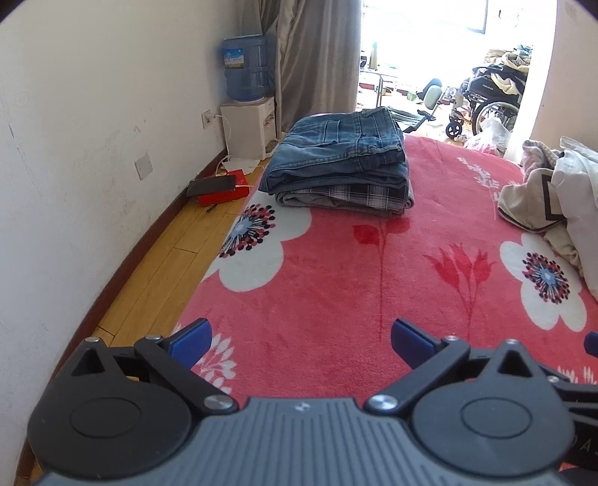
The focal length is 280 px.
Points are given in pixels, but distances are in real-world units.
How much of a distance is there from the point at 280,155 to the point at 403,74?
2179 mm

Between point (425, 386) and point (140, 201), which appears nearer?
point (425, 386)

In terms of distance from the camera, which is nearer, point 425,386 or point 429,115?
point 425,386

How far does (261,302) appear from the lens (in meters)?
0.362

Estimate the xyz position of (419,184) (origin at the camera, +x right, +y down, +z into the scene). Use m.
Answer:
(0.256, -0.154, 0.556)

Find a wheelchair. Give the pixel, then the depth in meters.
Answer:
[485,104], 1.564 meters

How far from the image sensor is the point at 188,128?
3.942ft

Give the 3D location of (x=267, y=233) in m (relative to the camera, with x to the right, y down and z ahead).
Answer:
(-0.055, -0.035, 0.450)

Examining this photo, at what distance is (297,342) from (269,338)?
34mm

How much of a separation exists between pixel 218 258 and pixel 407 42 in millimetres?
2314

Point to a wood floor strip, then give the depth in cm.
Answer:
(161, 269), 104.7 cm

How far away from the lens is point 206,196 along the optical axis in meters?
1.280

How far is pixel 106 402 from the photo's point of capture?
0.050 meters

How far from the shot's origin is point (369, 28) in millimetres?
1525

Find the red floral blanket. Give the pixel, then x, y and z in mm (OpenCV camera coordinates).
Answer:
(336,280), at (47, 34, 379)

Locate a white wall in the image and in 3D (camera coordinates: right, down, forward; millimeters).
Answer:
(74, 149), at (-734, -343, 633)

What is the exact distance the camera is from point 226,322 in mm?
345

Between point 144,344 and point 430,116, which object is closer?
point 144,344

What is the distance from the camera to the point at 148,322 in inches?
34.88

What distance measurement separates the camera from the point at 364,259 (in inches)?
15.92

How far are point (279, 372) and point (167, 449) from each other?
0.268 metres
